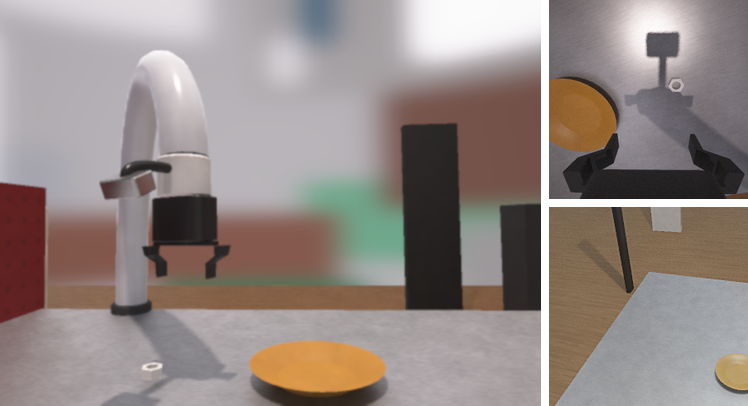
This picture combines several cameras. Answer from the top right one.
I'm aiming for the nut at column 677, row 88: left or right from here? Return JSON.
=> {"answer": "right"}
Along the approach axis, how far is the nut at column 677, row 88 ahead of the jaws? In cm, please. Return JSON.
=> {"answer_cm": 12.4}
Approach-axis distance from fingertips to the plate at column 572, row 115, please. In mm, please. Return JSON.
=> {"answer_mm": 132}
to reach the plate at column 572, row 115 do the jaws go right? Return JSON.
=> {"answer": false}
